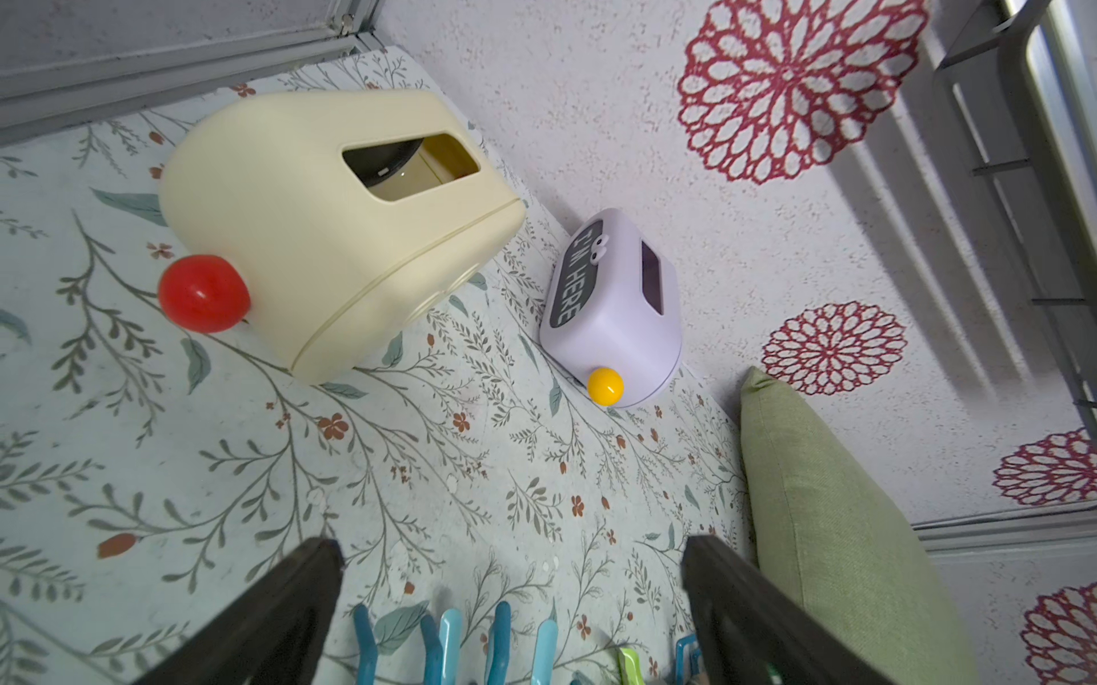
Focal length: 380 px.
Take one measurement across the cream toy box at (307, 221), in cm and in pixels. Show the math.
Physical size ≈ 18.7 cm
Endpoints: (177, 323), (449, 111)
Size in pixels = √((449 - 177)² + (323 - 111)²) = 345 px
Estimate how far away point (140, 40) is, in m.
0.27
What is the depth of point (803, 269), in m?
0.49
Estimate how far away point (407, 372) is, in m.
0.26
